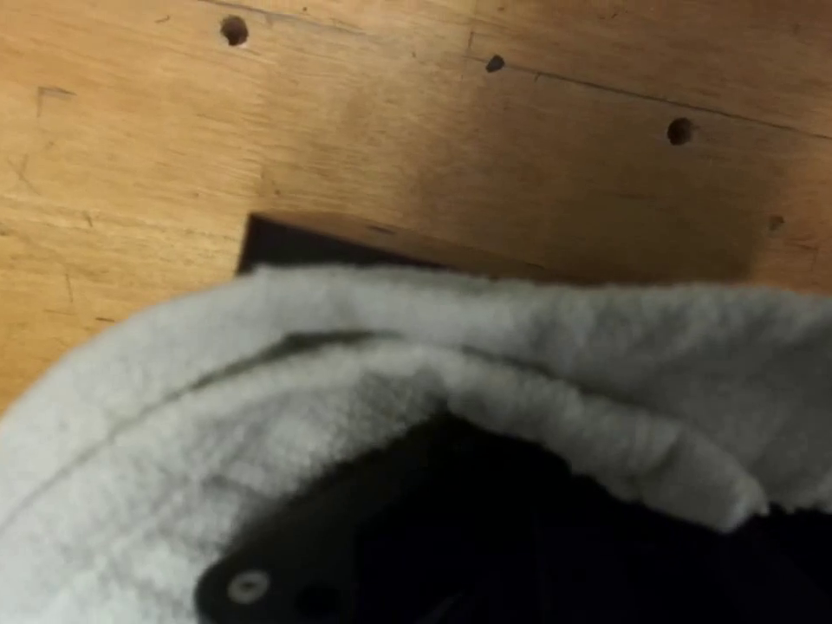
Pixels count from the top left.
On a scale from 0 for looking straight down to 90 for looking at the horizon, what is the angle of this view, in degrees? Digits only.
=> 9
